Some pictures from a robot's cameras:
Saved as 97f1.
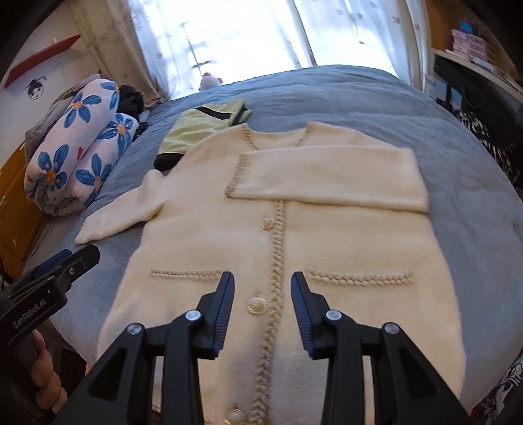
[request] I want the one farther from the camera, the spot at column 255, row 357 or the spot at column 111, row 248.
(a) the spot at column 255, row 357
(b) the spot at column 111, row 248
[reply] (b) the spot at column 111, row 248
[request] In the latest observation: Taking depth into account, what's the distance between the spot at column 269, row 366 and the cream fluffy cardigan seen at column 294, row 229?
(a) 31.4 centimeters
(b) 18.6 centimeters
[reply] (b) 18.6 centimeters
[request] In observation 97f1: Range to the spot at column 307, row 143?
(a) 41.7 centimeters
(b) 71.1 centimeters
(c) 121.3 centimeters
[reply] (a) 41.7 centimeters
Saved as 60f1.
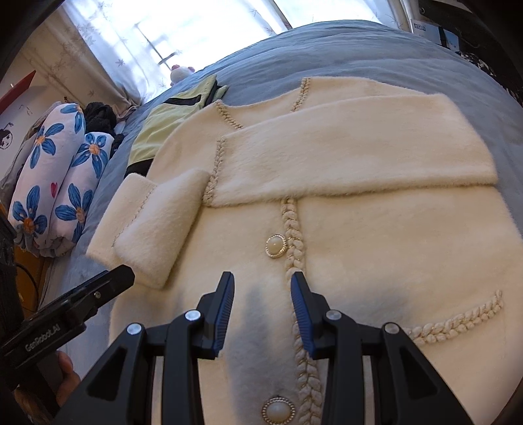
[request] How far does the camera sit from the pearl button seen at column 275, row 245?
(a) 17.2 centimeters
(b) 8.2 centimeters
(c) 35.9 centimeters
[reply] (a) 17.2 centimeters
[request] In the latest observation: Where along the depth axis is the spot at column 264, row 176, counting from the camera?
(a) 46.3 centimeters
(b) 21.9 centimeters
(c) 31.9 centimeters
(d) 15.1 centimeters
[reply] (b) 21.9 centimeters
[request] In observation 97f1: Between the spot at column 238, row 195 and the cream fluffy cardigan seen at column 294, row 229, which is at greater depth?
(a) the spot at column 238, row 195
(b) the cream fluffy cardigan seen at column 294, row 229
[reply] (a) the spot at column 238, row 195
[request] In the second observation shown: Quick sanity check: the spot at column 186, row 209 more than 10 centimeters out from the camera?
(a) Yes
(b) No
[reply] (a) Yes
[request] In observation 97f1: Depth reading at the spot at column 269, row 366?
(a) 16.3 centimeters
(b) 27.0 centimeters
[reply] (a) 16.3 centimeters
